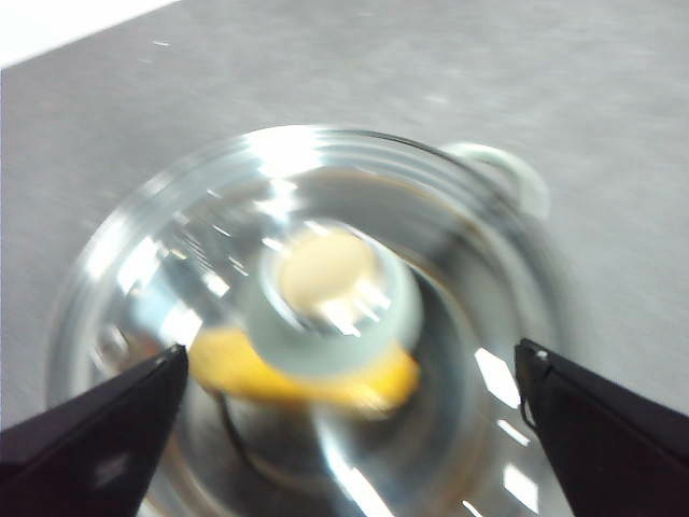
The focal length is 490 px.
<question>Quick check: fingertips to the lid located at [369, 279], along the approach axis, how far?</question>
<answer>around 5.4 cm</answer>
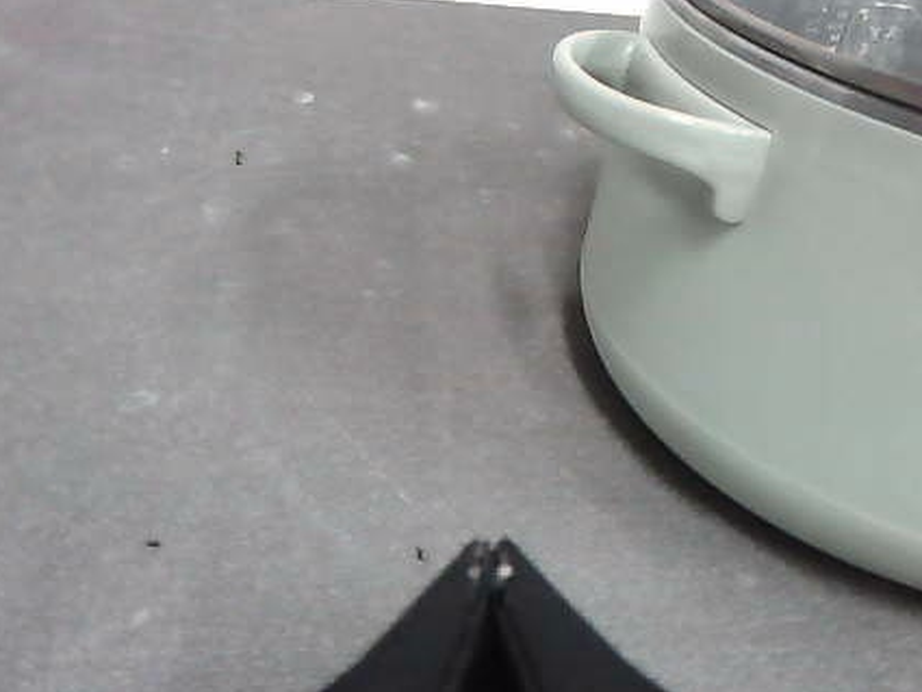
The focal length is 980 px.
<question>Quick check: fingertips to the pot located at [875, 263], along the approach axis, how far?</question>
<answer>around 10.8 cm</answer>
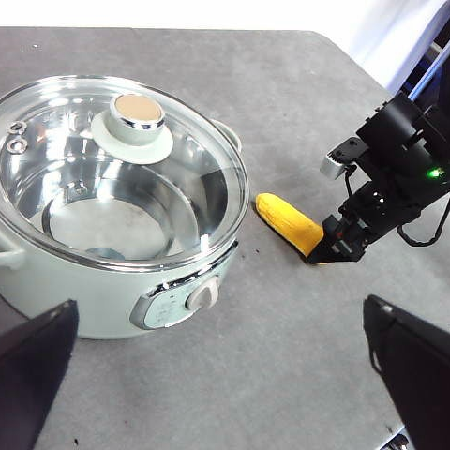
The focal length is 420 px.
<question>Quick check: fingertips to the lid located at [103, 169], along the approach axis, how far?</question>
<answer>around 35.0 cm</answer>
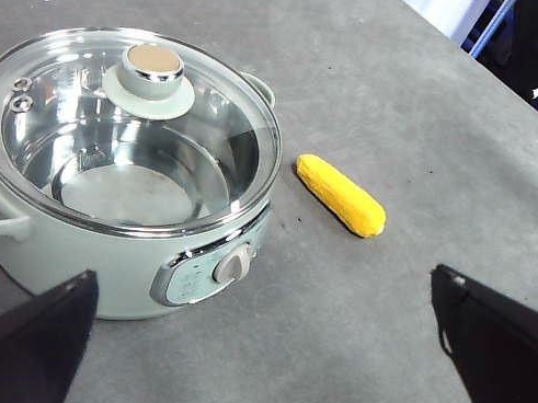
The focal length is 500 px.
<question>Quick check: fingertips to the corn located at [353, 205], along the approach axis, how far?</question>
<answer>around 41.0 cm</answer>
